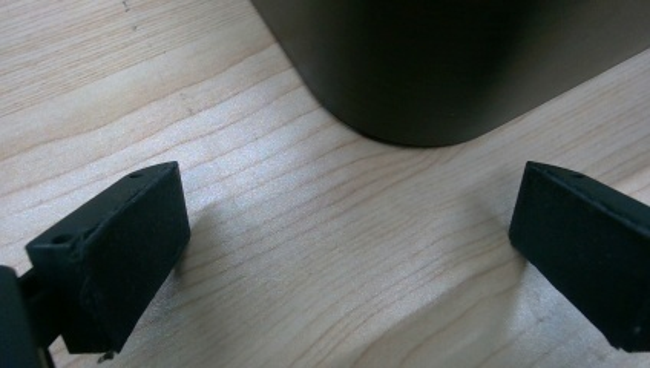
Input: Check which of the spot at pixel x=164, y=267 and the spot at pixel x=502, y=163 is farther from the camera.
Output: The spot at pixel x=502, y=163.
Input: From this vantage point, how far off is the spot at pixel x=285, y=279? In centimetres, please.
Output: About 9.0cm.
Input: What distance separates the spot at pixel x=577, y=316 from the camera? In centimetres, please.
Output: About 8.7cm.
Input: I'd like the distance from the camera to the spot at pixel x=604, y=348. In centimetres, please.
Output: About 8.4cm.
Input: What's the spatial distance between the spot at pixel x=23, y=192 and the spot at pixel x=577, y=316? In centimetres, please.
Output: About 16.1cm.
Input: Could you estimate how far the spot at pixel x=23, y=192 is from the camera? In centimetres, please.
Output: About 9.9cm.
